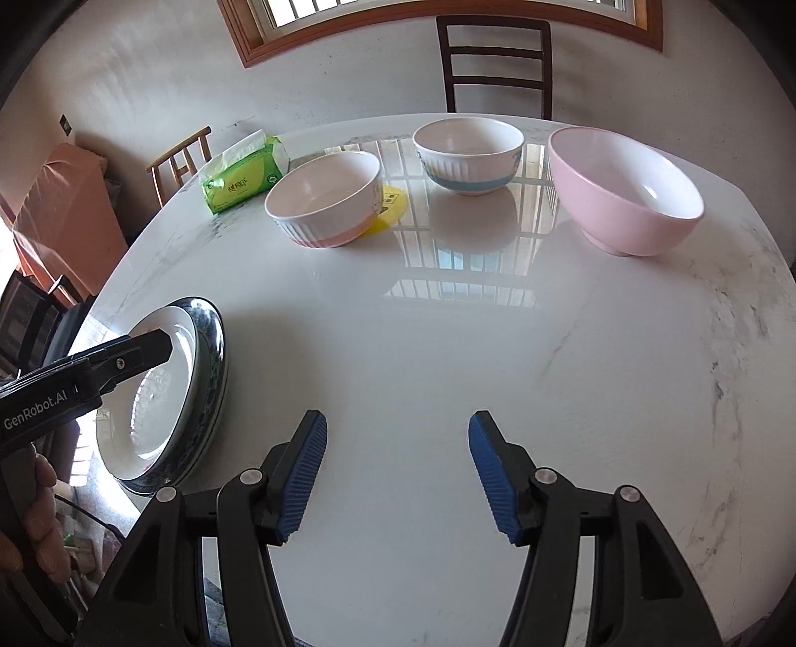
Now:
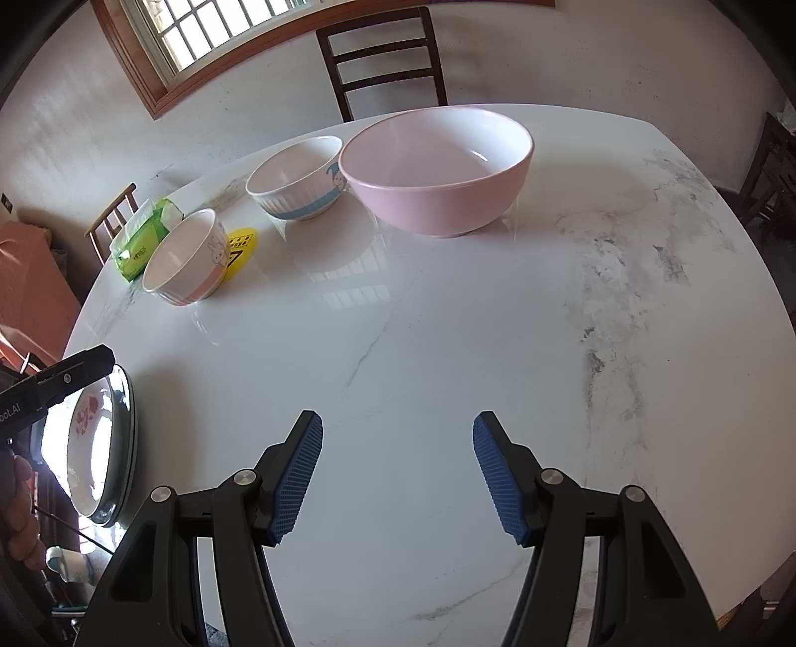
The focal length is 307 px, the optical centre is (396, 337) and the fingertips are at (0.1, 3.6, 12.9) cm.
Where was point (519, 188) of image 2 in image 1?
[686, 235]
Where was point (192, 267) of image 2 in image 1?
[349, 206]
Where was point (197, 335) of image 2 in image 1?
[317, 285]
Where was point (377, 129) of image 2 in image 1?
[577, 134]
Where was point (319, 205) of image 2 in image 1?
[489, 186]
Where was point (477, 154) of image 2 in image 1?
[648, 190]
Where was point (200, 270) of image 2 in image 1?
[355, 212]
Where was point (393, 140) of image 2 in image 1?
[590, 150]
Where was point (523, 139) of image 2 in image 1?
[695, 194]
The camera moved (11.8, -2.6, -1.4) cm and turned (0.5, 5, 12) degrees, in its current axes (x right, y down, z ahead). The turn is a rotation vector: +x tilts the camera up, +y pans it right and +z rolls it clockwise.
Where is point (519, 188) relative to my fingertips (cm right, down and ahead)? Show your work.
Match in image 1: (686, 235)
Lens distortion: too large to triangulate
Depth ~ 19.0 cm
Right of the camera ~ 8.9 cm
Down from the camera ~ -10.8 cm
From the fingertips = (right, down, depth) - fingertips = (8.9, -10.8, 19.0) - (0.1, 3.6, 12.9) = (8.8, -14.4, 6.1) cm
Between the fingers? no
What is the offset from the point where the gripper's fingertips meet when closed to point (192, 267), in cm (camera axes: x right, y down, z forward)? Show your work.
Match in image 1: (349, 206)
Lens distortion: too large to triangulate
Depth ~ 24.2 cm
Right of the camera ~ -19.6 cm
Down from the camera ~ -6.8 cm
From the fingertips = (right, down, depth) - fingertips = (-19.6, -6.8, 24.2) - (0.1, 3.6, 12.9) = (-19.7, -10.4, 11.3) cm
Between the fingers? no
